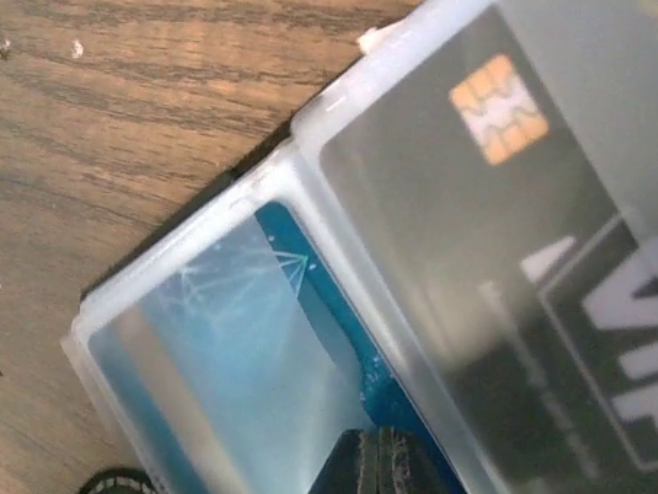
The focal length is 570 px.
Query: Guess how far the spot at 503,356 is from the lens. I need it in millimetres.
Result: 75
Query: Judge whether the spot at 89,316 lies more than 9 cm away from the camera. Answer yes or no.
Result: Yes
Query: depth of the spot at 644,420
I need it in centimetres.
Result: 6.5
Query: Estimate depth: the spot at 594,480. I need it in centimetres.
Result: 7.1
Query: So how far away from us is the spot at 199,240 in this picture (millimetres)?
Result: 103
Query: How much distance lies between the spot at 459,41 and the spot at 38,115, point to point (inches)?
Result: 4.1
